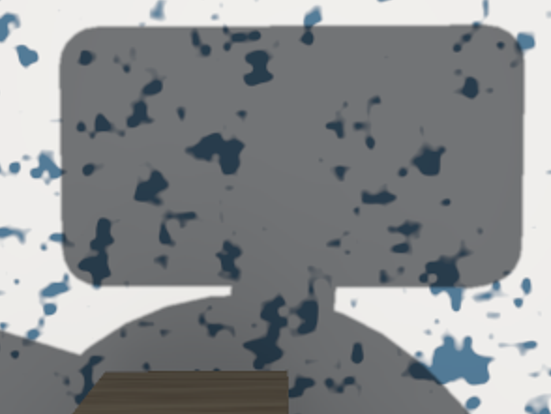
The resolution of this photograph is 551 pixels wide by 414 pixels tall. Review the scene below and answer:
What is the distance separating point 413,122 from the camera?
154 mm

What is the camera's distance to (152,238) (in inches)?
6.15

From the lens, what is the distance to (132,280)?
15.7 cm

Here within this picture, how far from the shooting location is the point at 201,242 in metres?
0.156

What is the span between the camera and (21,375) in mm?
158

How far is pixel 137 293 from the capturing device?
157 millimetres
